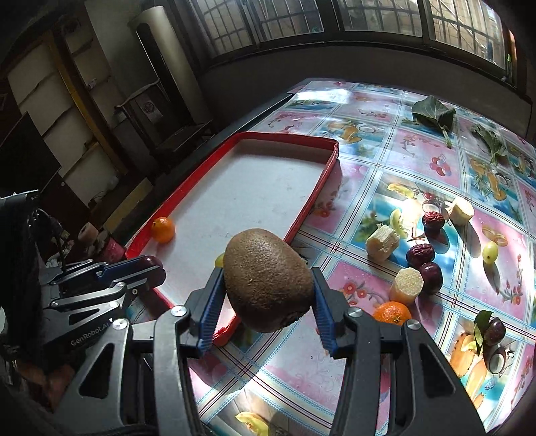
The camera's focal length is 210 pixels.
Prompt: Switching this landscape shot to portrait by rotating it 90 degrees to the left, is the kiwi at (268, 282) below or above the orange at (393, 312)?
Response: below

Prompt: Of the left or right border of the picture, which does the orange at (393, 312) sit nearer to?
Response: right

